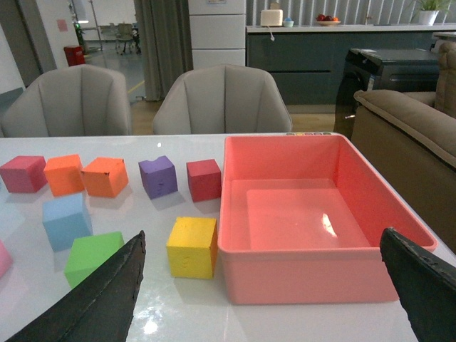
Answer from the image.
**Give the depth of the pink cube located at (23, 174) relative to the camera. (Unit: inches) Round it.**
23 inches

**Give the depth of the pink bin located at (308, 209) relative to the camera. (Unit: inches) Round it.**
21 inches

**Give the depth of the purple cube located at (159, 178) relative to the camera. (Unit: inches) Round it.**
22 inches

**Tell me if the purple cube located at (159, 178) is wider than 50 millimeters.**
yes

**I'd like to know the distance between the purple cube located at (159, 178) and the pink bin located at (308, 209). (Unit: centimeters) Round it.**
29 centimeters

